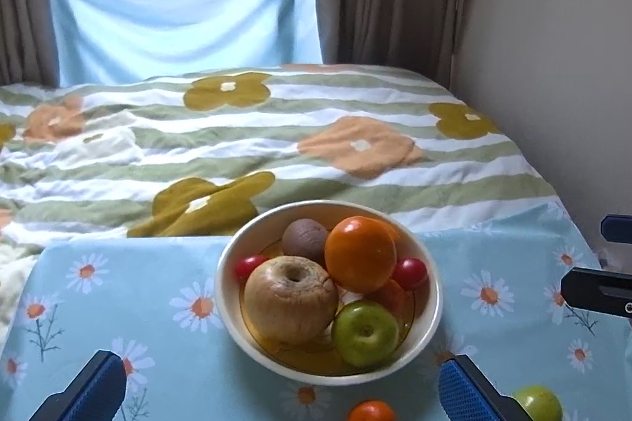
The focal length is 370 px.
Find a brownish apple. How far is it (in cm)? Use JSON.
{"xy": [290, 299], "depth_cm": 25.8}
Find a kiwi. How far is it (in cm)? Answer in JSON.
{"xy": [304, 237], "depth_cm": 33.7}
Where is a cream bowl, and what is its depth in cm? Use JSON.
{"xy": [427, 324], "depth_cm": 28.8}
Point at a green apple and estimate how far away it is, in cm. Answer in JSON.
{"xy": [538, 403], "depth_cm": 21.0}
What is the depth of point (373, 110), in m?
0.975
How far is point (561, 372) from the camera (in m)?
0.271
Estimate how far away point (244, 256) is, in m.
0.349
